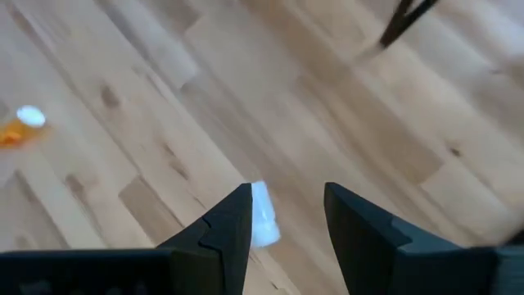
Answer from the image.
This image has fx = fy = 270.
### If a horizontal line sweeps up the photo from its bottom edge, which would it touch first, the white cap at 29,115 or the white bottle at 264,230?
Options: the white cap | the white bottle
the white bottle

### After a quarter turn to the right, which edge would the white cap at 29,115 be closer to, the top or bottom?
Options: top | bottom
top

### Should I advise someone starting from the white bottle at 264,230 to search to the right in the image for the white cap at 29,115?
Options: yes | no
no

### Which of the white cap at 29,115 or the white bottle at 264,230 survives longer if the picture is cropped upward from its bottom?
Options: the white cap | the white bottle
the white cap

